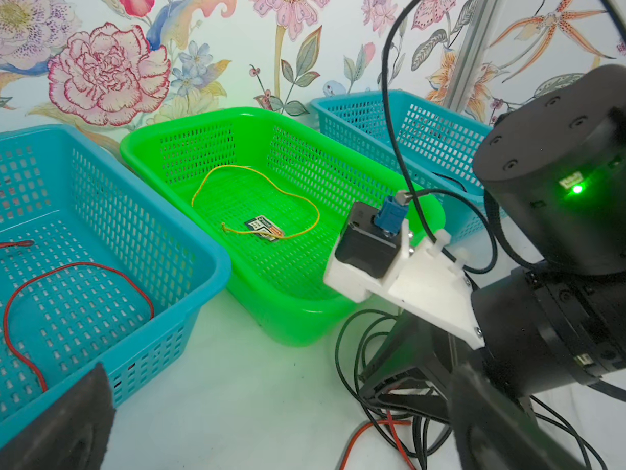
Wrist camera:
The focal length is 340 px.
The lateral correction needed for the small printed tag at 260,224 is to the left.
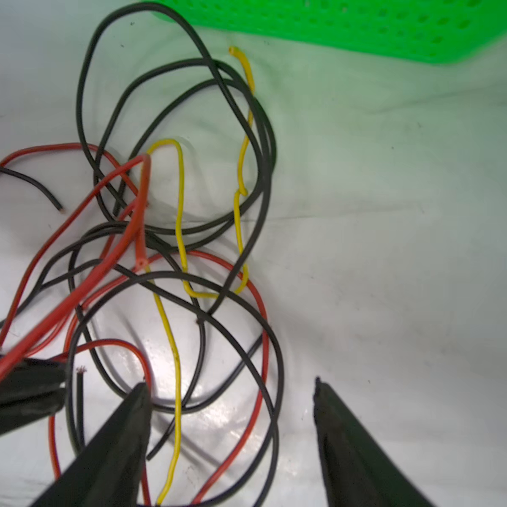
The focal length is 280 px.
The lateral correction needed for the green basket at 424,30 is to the right.
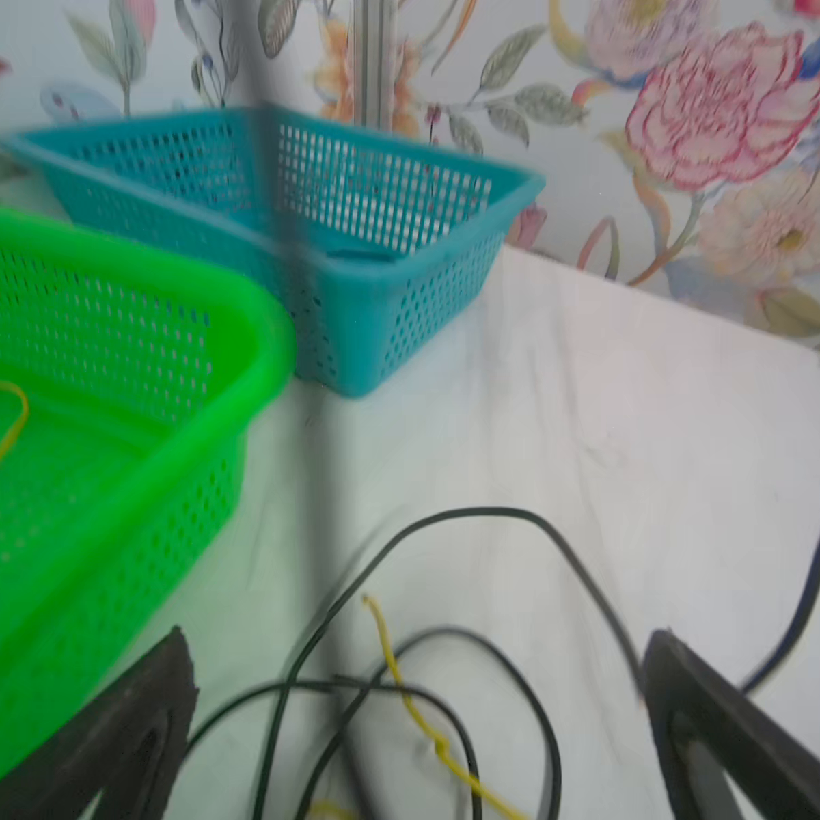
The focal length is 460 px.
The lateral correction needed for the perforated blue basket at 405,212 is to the left.
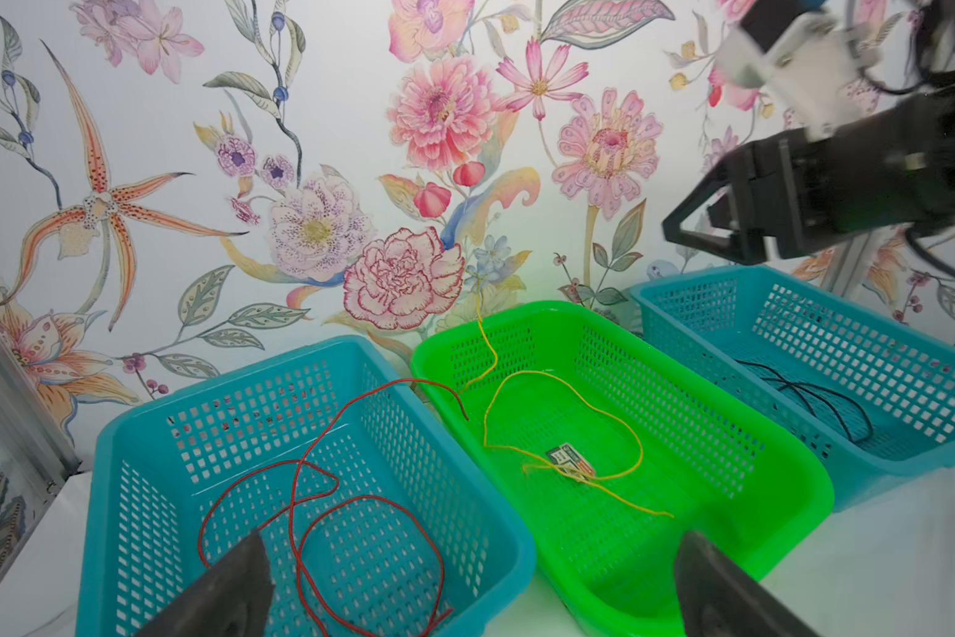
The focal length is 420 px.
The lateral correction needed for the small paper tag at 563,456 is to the right.
